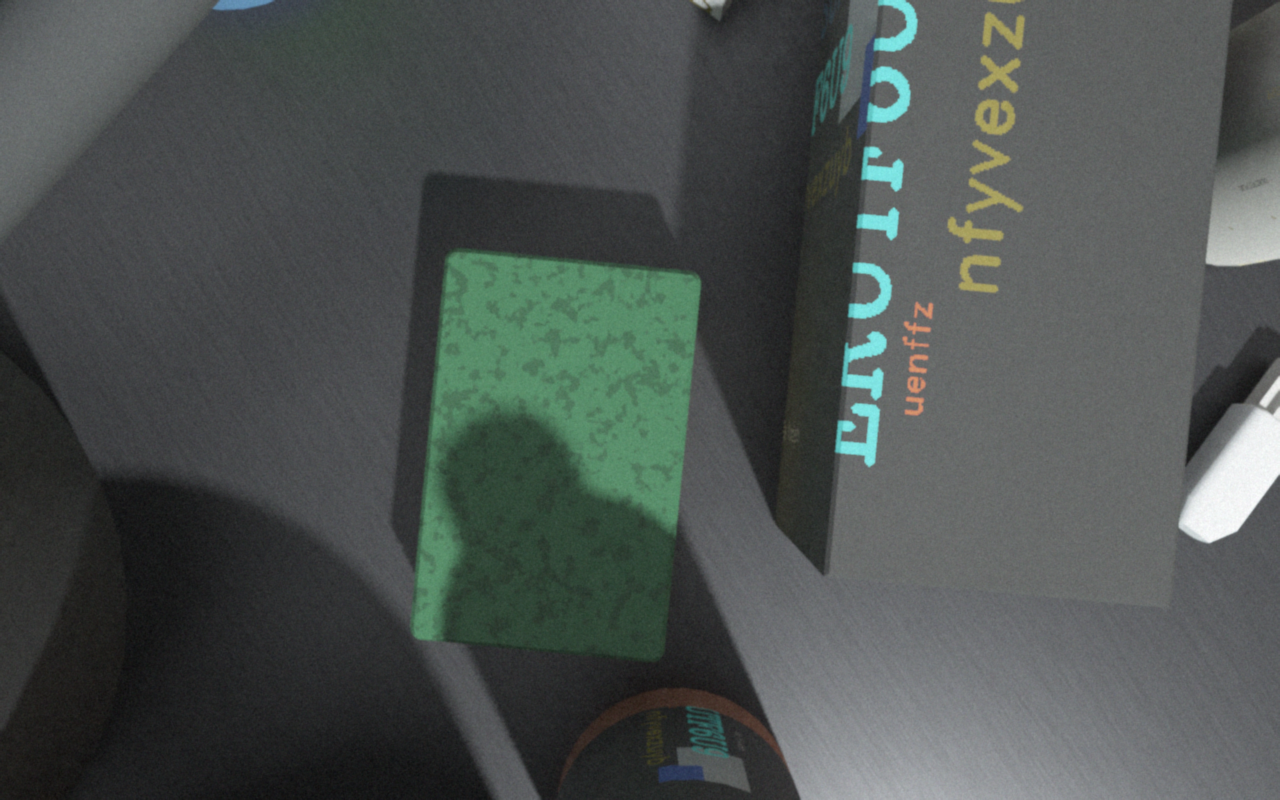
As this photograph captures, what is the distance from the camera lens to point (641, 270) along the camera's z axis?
24.2cm

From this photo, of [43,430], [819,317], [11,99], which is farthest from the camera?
[43,430]

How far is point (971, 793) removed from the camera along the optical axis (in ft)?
0.887

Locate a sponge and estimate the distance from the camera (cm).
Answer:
(555,454), 24.3 cm

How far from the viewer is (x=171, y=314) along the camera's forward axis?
0.879 feet

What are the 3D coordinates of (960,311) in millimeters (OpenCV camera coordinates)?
(58, -16, 196)

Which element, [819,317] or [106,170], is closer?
[819,317]

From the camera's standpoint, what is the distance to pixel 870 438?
0.196 m

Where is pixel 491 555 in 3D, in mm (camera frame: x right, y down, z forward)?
(-34, 35, 243)

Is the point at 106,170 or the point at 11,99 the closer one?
the point at 11,99

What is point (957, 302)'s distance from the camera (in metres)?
0.196

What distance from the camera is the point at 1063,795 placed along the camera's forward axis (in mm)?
270

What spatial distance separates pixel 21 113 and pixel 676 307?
13.1cm

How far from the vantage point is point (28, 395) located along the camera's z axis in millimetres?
260

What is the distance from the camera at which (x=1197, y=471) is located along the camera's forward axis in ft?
0.851

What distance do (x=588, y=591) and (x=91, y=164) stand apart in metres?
0.162

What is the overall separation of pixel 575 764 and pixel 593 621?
35 mm

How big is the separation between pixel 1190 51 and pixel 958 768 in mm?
174
